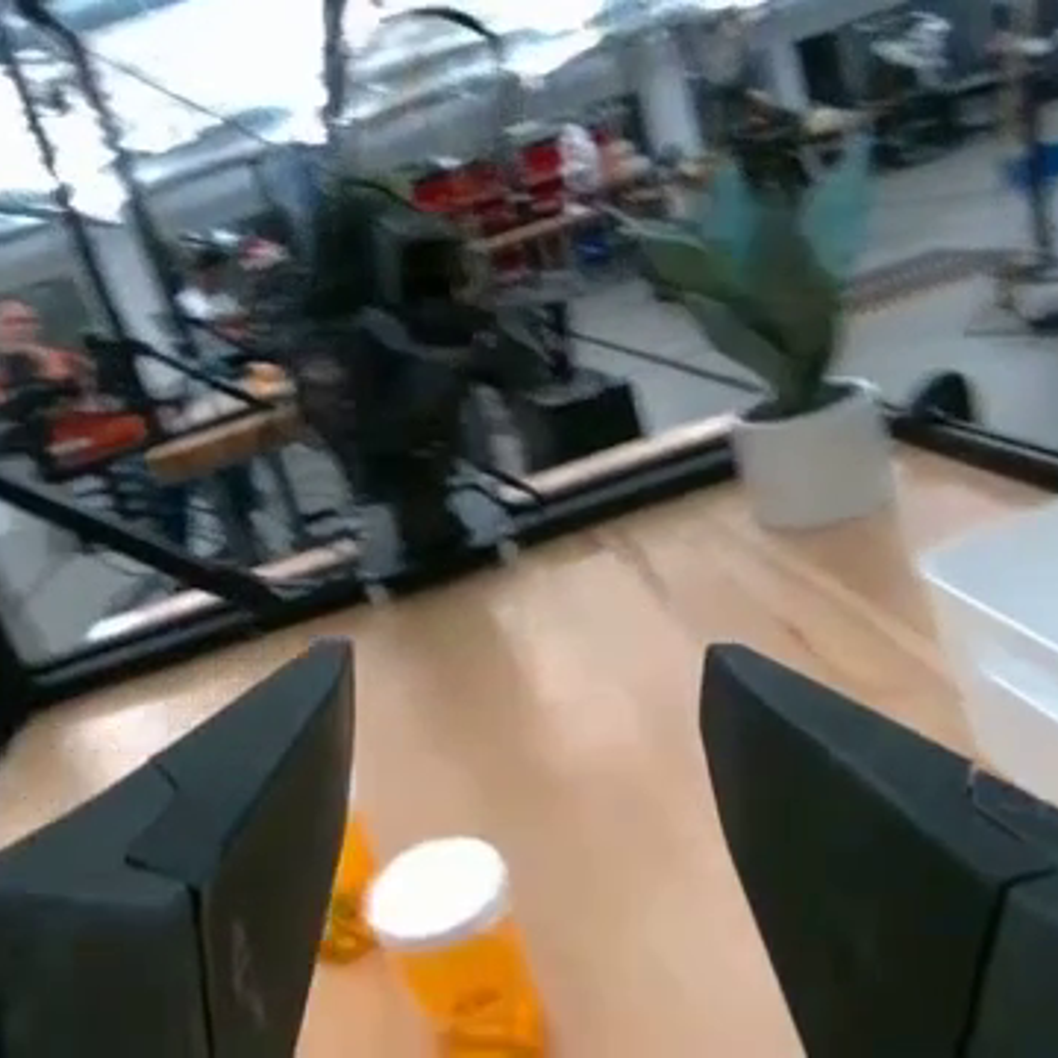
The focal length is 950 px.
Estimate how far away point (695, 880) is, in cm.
35.8
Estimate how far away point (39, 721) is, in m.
0.72
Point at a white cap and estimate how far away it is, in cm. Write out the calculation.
Pixel: (439, 891)
Endpoints: (367, 898), (508, 888)
Size in pixels = sqrt((508 - 367)**2 + (898 - 888)**2) = 141 px
Physical size ~ 4.6 cm
Distance = focal length * physical size / size in pixels = 950 * 4.6 / 141 = 31.0 cm
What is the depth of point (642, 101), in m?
4.57
